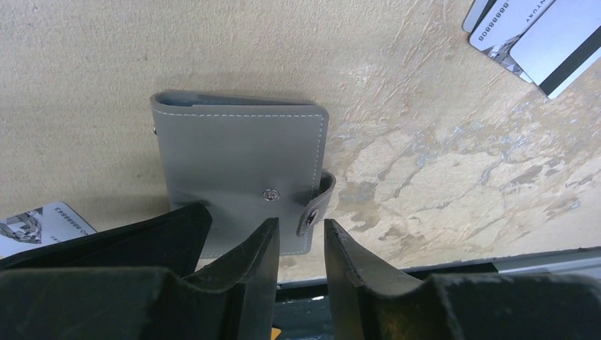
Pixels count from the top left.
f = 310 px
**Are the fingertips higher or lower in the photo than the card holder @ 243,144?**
The fingertips are lower in the photo.

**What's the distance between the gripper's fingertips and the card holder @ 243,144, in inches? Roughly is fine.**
Measured at the fingertips, my distance to the card holder @ 243,144 is 2 inches.

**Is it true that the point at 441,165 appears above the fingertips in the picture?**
Yes.

